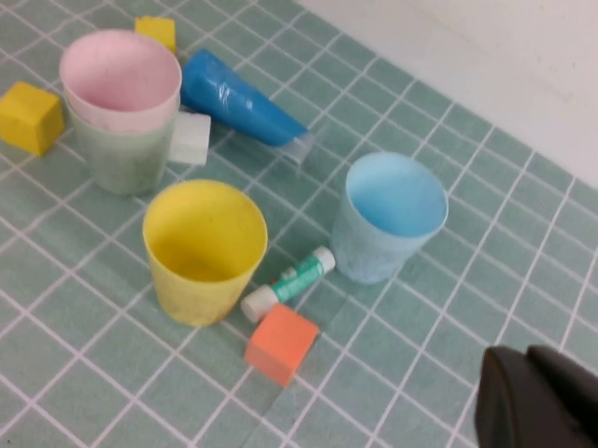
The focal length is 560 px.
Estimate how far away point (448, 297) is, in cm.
48.3
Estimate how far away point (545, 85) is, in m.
0.567
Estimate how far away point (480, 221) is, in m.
0.541
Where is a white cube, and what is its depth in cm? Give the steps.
Pixel: (192, 138)
Edges: (185, 163), (194, 113)
Size in pixels = √((194 - 185)² + (163 - 113)²) = 51 px
Physical size ≈ 4.4 cm
Depth = focal length × physical size / size in pixels = 560 × 4.4 / 51 = 48.3 cm
